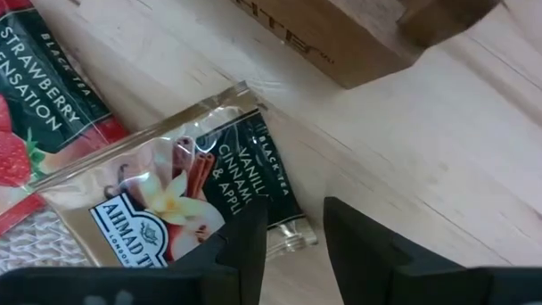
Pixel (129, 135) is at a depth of 9.7 cm.
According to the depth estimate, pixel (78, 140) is 9.4 cm from the camera.
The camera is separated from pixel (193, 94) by 10.5 cm.
